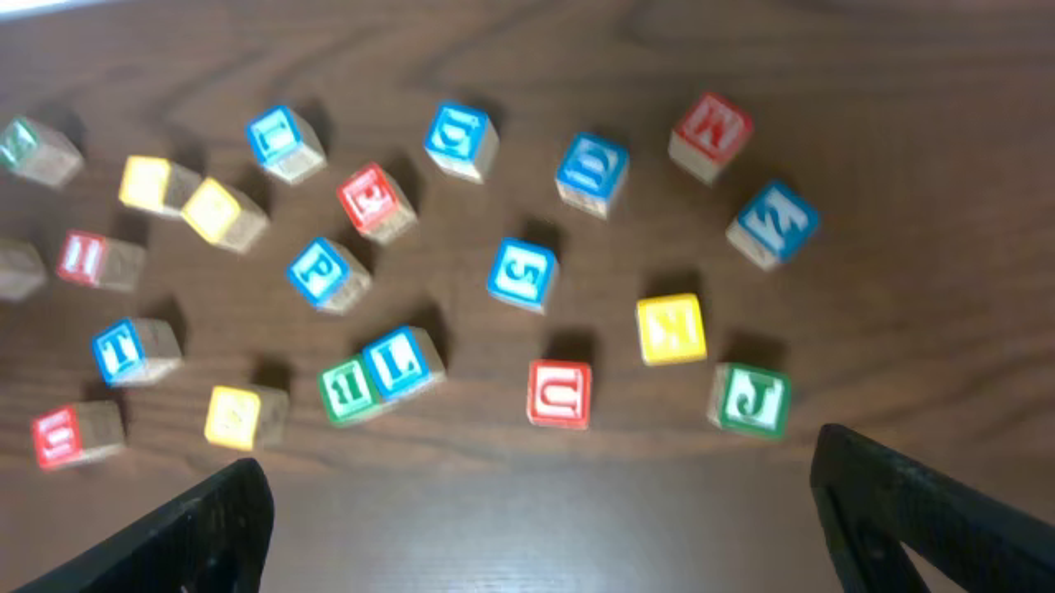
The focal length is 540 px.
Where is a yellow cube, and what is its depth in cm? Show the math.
Position in the image: (668, 313)
Edges: (667, 297), (675, 363)
Apparent size = √((675 − 667)² + (363 − 297)²) = 66 px
True size ≈ 3.3 cm
Distance from the camera = focal length × true size / apparent size = 540 × 3.3 / 66 = 27.0 cm
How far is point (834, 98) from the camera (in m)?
0.299
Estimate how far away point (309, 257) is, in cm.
30.7
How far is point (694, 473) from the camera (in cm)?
28.4
